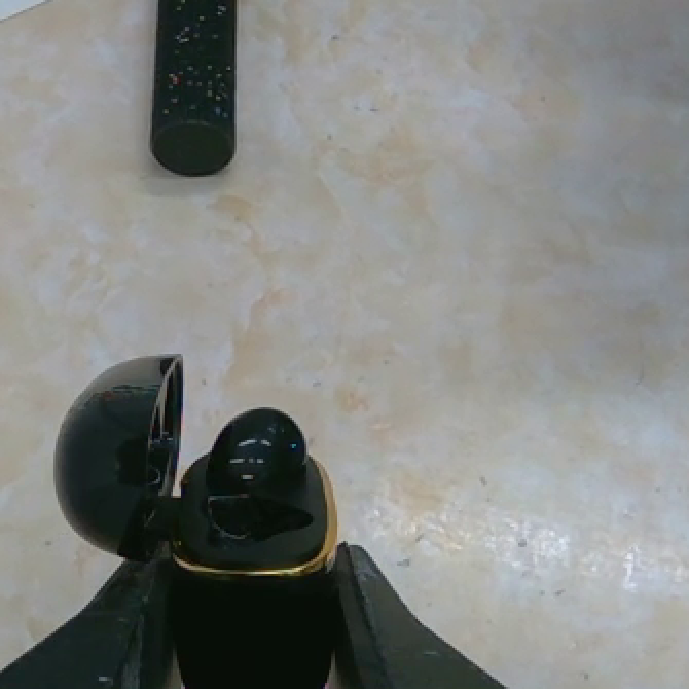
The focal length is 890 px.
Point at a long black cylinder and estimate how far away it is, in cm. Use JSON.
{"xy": [186, 103], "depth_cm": 39.7}
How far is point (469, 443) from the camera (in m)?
0.357
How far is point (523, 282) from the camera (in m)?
0.386
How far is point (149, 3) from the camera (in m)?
0.471
